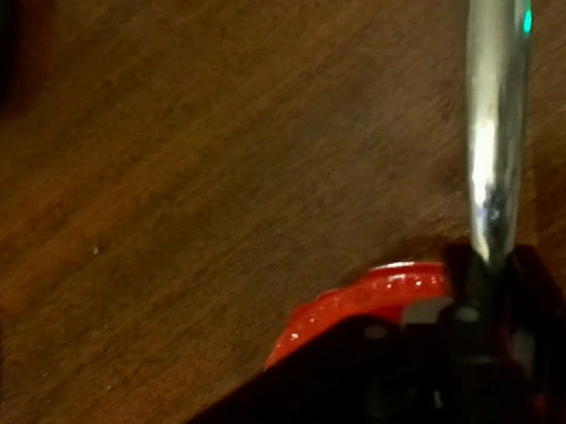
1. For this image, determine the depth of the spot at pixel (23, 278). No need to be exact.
approximately 33 centimeters
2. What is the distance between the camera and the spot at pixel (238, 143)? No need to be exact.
approximately 29 centimeters
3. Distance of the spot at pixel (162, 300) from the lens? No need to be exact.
approximately 31 centimeters
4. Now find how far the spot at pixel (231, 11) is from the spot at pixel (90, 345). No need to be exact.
approximately 17 centimeters
